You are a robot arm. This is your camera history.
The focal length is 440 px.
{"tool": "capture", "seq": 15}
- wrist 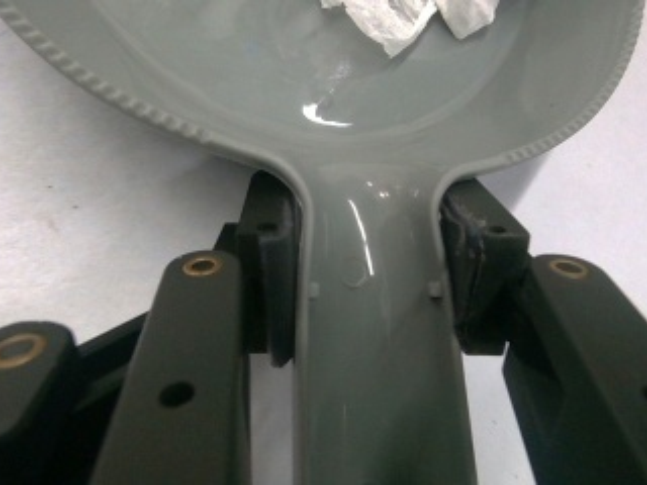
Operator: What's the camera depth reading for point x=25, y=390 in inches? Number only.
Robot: 2.0
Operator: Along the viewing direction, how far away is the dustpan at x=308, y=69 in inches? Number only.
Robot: 4.5
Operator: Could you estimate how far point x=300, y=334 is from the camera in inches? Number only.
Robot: 3.1
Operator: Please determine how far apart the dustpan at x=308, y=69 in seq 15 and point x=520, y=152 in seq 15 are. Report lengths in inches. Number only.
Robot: 2.3
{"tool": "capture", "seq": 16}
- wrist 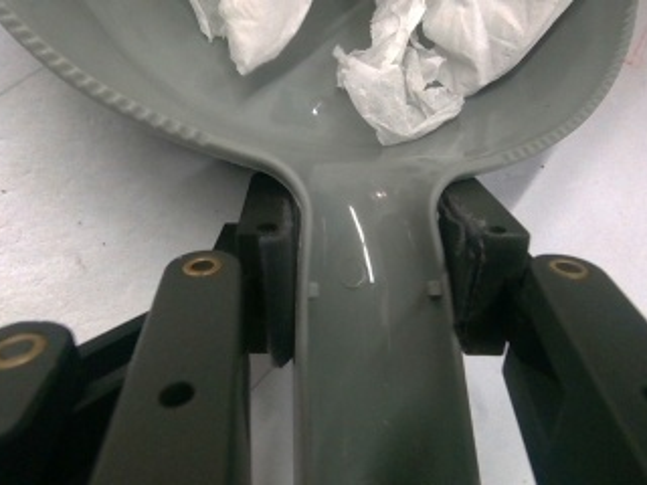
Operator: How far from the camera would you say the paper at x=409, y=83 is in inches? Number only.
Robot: 4.4
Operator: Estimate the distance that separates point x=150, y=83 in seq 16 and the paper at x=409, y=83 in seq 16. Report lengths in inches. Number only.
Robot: 2.5
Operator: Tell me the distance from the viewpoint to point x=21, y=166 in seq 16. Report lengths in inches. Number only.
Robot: 4.0
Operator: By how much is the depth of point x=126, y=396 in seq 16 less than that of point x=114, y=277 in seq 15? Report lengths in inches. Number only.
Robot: 2.0
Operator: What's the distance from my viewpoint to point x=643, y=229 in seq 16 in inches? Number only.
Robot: 5.5
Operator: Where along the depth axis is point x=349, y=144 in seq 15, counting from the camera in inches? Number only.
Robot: 4.3
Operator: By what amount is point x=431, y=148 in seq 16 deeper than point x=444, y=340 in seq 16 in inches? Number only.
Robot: 1.2
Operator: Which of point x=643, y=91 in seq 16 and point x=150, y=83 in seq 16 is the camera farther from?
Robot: point x=643, y=91 in seq 16
